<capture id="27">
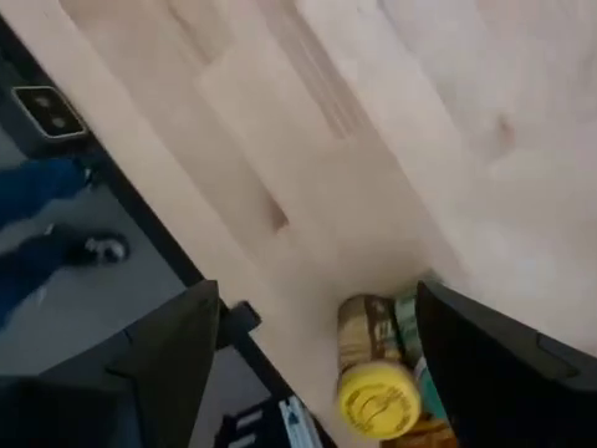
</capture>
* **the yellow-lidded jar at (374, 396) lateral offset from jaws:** right: 0.045m
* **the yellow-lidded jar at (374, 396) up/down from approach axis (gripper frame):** down: 0.121m
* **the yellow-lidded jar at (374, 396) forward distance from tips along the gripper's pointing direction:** 0.091m
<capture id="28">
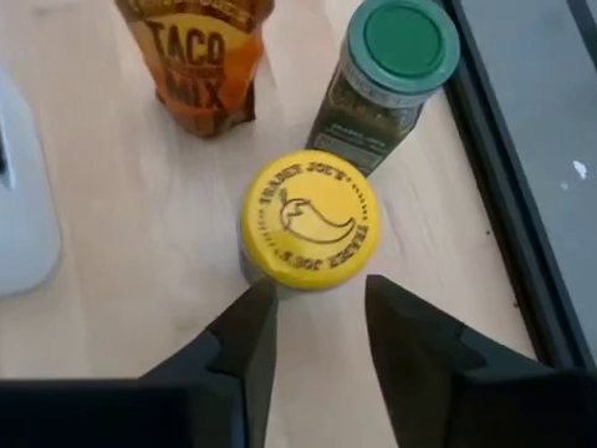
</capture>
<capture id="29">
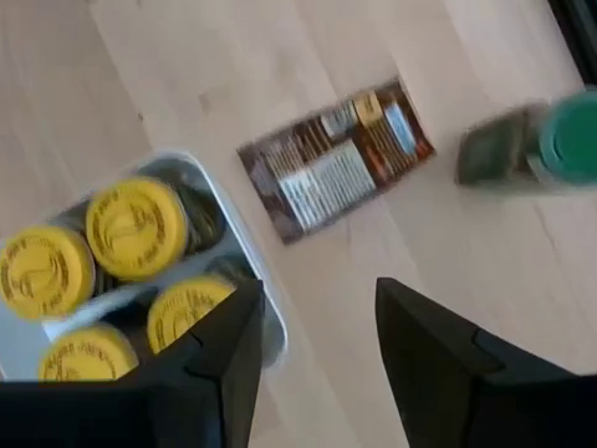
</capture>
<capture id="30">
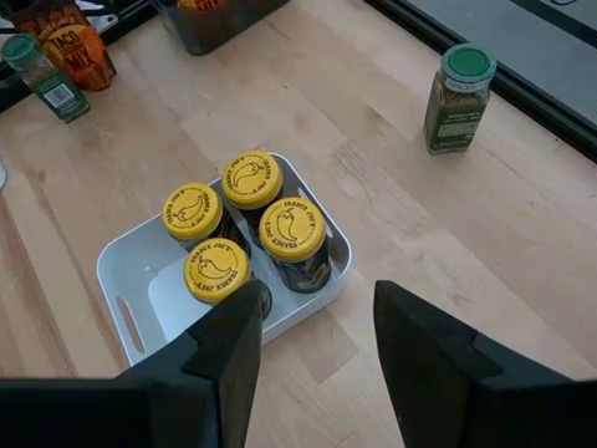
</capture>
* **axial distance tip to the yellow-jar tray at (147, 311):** 0.246m
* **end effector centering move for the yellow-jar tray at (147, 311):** left: 0.142m, down: 0.161m
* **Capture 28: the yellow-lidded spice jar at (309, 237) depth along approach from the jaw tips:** 0.026m
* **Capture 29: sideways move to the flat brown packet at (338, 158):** right: 0.032m
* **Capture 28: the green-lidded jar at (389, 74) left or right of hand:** right
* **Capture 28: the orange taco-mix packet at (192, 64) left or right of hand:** left
